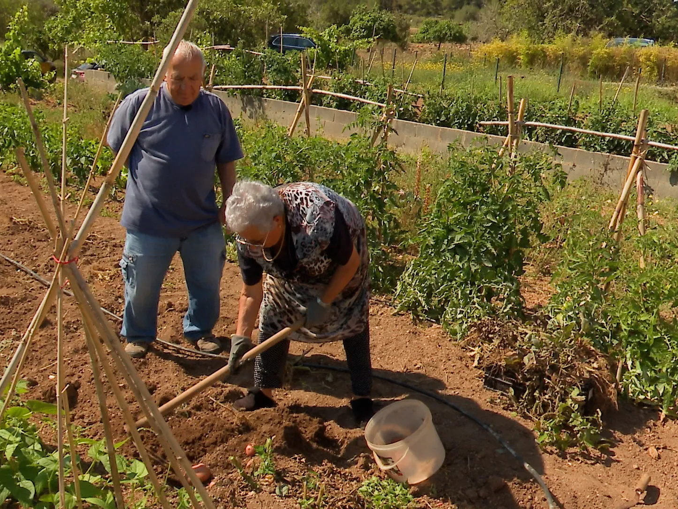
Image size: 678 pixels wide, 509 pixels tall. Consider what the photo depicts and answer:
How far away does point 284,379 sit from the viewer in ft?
12.5

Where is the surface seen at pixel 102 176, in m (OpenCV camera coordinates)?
(-2.84, -0.94, 8.19)

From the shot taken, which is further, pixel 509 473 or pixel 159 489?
pixel 509 473

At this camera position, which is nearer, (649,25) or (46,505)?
(46,505)

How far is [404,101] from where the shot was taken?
7374mm

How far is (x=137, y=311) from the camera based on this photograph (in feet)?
12.4

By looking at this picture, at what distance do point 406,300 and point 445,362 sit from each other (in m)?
0.67

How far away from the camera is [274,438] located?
126 inches

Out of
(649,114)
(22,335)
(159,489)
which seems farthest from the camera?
(649,114)

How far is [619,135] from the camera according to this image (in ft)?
22.4

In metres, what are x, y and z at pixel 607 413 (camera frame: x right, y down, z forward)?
(1.42, 0.84, 3.67)

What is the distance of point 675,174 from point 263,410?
6.67m

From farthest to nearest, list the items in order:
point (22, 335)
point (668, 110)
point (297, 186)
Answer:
point (668, 110), point (22, 335), point (297, 186)

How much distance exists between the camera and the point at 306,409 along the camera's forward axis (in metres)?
3.56

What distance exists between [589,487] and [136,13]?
2077cm

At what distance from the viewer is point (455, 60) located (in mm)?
22204

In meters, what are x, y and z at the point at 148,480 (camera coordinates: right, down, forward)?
(-0.79, 0.94, 2.83)

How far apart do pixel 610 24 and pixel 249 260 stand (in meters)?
29.5

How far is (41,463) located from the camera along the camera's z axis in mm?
2582

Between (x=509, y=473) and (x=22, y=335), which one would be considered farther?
(x=22, y=335)

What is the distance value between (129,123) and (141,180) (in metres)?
0.32

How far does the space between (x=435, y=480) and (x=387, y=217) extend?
248 cm

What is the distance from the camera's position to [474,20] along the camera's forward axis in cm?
5496
